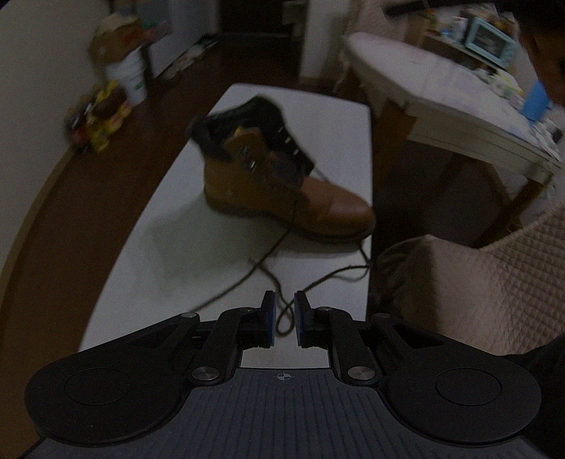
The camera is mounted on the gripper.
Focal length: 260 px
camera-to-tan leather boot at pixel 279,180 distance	304 mm
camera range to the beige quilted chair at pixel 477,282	596 mm
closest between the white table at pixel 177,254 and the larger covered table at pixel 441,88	the white table
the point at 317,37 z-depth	1527 mm
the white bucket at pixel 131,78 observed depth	1463 mm
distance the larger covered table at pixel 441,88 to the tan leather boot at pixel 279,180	691 mm
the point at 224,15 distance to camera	2330 mm
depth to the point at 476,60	1159 mm
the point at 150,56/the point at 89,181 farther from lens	the point at 150,56
